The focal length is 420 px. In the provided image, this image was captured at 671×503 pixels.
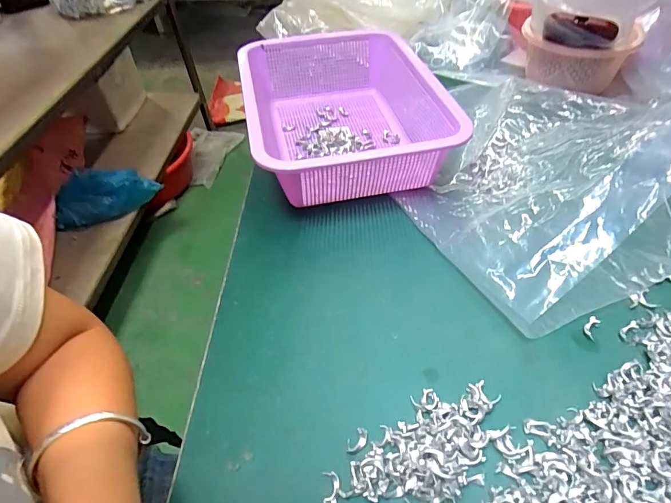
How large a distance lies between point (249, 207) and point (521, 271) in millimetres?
284

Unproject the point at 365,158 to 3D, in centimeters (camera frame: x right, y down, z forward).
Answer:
(2.8, -8.6, 38.7)

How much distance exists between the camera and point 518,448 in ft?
0.92

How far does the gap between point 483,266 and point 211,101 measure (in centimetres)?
185.1

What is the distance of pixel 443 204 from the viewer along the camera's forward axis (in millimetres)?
445

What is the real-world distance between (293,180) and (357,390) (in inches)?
7.65

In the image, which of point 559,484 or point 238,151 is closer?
point 559,484

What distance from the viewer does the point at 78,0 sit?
1.27 meters

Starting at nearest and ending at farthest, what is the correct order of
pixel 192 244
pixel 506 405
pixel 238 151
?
1. pixel 506 405
2. pixel 192 244
3. pixel 238 151

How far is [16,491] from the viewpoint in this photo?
0.21 meters

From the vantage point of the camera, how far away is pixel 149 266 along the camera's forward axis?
1.35 m

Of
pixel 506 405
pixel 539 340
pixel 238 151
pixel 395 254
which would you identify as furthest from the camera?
pixel 238 151

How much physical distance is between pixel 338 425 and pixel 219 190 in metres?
1.40

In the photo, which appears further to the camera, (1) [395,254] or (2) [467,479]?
(1) [395,254]

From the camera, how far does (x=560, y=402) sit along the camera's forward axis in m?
0.30

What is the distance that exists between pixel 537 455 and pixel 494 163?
0.31 meters

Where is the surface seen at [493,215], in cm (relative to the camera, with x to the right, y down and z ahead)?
(15.3, -3.5, 40.2)

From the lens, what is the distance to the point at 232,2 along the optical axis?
217.2 cm

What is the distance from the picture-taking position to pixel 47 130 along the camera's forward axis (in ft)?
4.16

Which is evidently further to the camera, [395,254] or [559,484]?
[395,254]

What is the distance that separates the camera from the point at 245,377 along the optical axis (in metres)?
0.33

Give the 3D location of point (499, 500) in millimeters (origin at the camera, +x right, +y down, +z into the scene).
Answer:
(103, 155, 260)

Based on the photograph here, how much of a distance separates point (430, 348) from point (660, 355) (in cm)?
17.2
